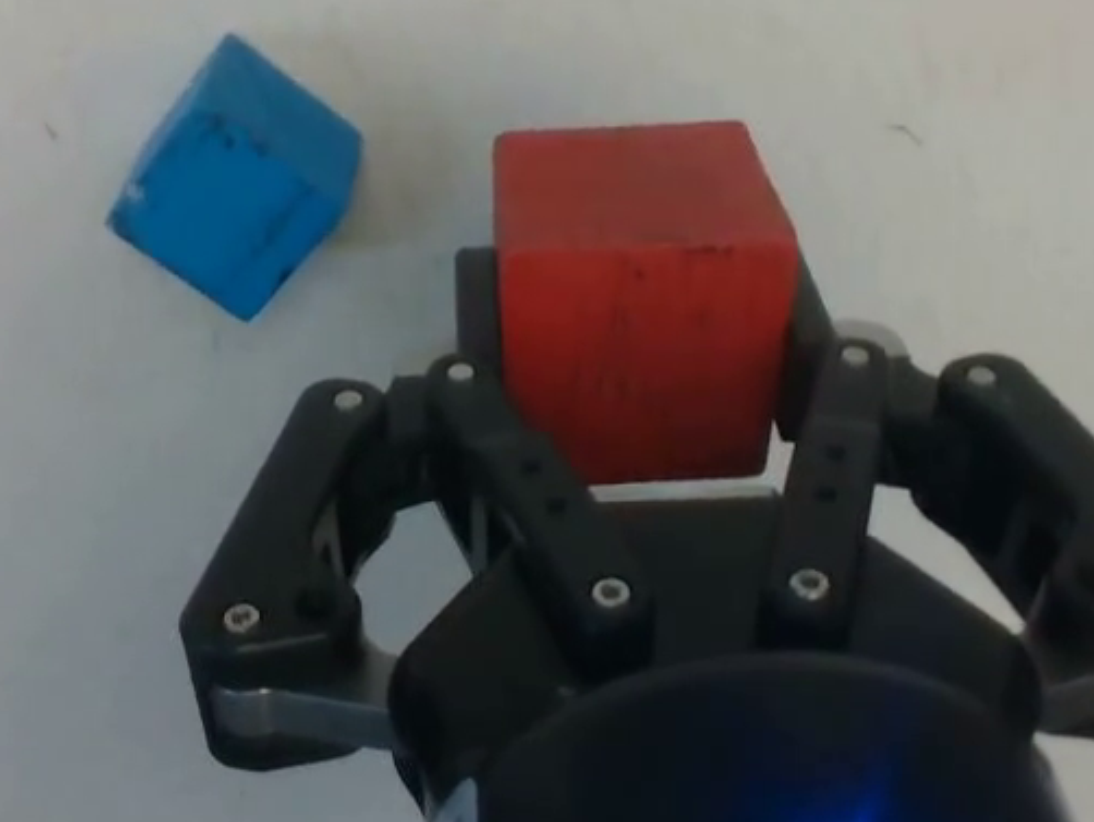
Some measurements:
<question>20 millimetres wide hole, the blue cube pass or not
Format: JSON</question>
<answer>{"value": false}</answer>
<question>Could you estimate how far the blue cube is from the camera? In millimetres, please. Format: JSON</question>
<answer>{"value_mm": 360}</answer>
